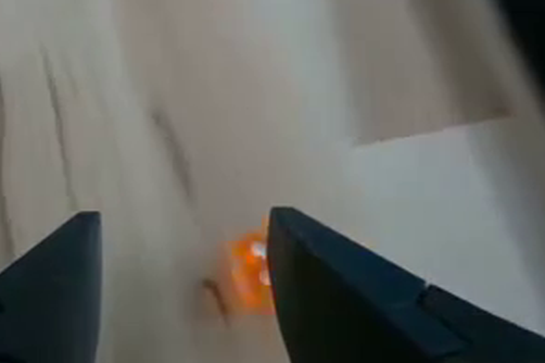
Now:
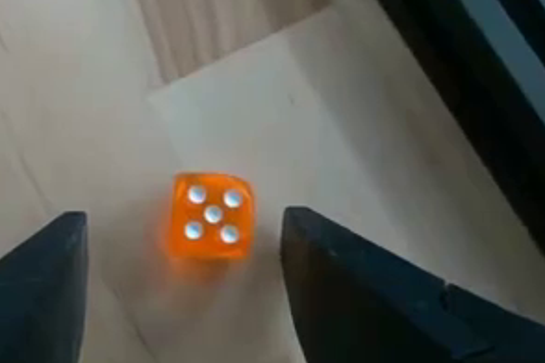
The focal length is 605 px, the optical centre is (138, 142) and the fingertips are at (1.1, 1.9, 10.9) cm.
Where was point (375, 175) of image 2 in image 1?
[531, 265]
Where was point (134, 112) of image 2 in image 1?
[332, 161]
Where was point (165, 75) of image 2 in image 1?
[364, 136]
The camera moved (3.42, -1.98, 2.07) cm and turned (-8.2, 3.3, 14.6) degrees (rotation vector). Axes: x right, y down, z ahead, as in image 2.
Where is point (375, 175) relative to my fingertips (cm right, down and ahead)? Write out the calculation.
In image 1: (531, 265)
Lens distortion: small
Corrected for the turn = (531, 265) rotated by (8.2, -3.3, -14.6) degrees = (488, 81)
Shift in x = 488 - 375 = 113 px
Pixels from centre = 488 - 138 = 350 px
Depth = (focal length * move right - pixels from centre * move ahead) / shift = (605 * 3.42 - 350 * 2.07) / 113 = (2069.1 - 724.5) / 113 = 1344.6 / 113 = 11.9 cm
Right of the camera = (x - centre x) * depth / focal length = (375 - 138) * 11.9 / 605 = 4.7 cm
Down from the camera = (y - centre y) * depth / focal length = (175 - 142) * 11.9 / 605 = 0.6 cm
From the fingertips = (right, down, depth) - fingertips = (4.7, 0.6, 11.9) - (1.1, 1.9, 10.9) = (3.6, -1.3, 1.0) cm
Would the fingertips close on that exact spot? maybe
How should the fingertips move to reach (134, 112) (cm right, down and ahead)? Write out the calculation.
In image 1: (332, 161)
Lens distortion: small
Corrected for the turn = (332, 161) rotated by (8.2, -3.3, -14.6) degrees = (284, 30)
Shift in x = 284 - 134 = 150 px
Pixels from centre = 284 - 138 = 146 px
Depth = (focal length * move right - pixels from centre * move ahead) / shift = (605 * 3.42 - 146 * 2.07) / 150 = (2069.1 - 302.22) / 150 = 1766.88 / 150 = 11.8 cm
Right of the camera = (x - centre x) * depth / focal length = (134 - 138) * 11.8 / 605 = -0.1 cm
Down from the camera = (y - centre y) * depth / focal length = (112 - 142) * 11.8 / 605 = -0.6 cm
From the fingertips = (right, down, depth) - fingertips = (-0.1, -0.6, 11.8) - (1.1, 1.9, 10.9) = (-1.2, -2.5, 0.9) cm
Would the fingertips close on that exact spot? no
